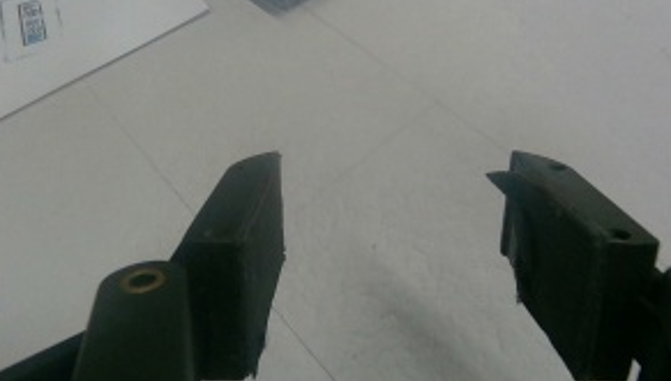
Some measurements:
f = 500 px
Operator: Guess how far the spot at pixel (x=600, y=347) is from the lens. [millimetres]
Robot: 74 mm.
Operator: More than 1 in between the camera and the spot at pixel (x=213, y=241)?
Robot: Yes.
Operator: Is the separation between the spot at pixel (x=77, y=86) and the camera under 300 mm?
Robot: Yes.
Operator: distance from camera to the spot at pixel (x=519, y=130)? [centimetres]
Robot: 17.7 cm.
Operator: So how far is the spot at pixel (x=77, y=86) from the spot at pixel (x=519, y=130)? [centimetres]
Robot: 16.8 cm.
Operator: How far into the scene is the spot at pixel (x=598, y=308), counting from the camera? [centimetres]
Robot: 7.2 cm.
